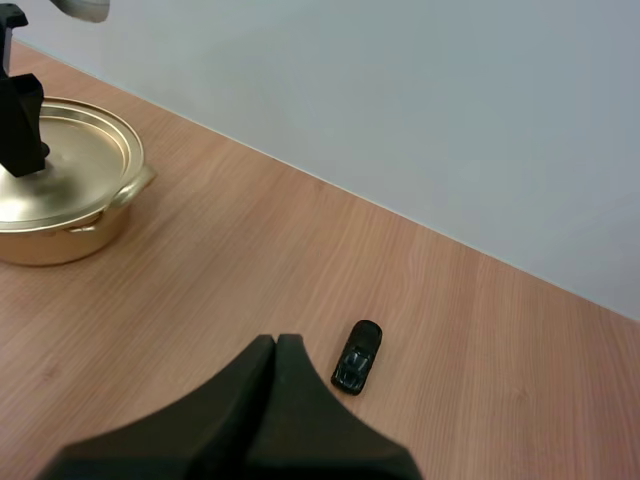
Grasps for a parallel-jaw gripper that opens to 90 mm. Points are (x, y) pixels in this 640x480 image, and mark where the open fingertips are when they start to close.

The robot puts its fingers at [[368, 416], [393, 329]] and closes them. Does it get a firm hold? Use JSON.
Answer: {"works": false, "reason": "slips"}

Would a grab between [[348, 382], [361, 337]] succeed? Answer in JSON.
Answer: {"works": false, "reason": "too_narrow"}

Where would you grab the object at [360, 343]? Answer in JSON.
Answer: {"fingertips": [[330, 346], [380, 372]]}

